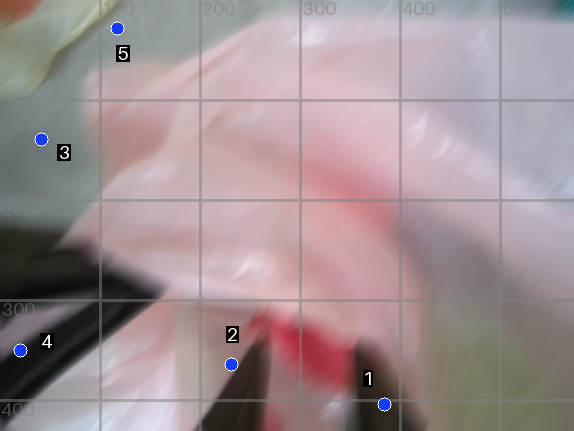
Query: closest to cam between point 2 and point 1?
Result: point 1
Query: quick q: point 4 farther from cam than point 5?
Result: no
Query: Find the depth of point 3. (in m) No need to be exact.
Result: around 0.24 meters
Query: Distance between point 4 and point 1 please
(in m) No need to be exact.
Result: around 0.09 meters
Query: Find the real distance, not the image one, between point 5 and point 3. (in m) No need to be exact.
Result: around 0.12 meters
